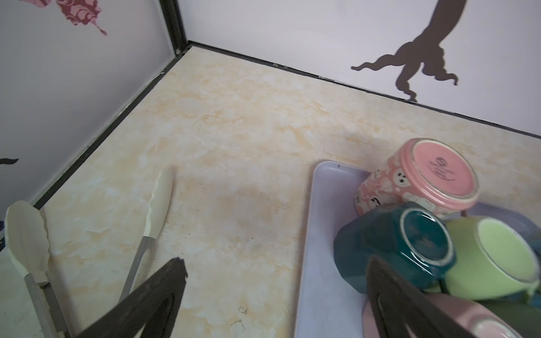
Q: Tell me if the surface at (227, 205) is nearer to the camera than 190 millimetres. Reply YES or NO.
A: NO
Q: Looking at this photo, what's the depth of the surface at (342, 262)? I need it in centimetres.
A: 23.3 centimetres
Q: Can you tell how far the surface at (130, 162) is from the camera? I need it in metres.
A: 0.293 metres
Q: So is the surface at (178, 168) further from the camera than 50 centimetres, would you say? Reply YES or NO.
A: NO
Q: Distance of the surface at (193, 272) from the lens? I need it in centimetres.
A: 22.8 centimetres
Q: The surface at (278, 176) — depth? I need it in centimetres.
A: 31.3 centimetres
